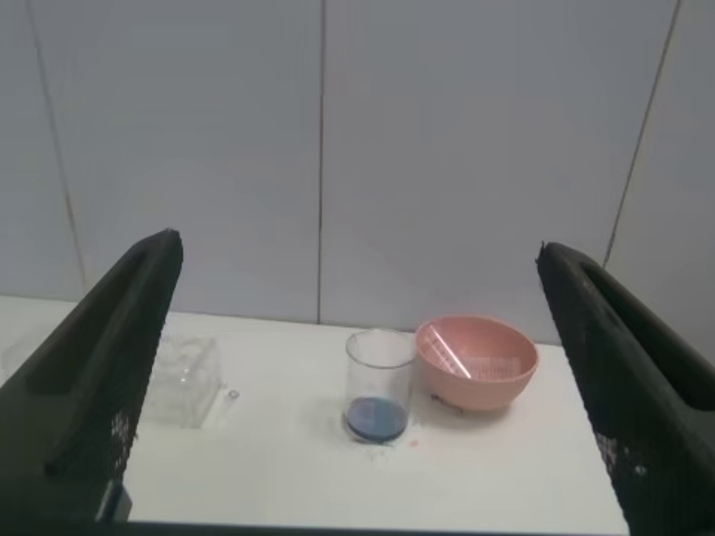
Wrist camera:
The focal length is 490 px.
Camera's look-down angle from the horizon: 24 deg
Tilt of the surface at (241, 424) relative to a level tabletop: 0 deg
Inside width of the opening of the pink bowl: 14.4cm
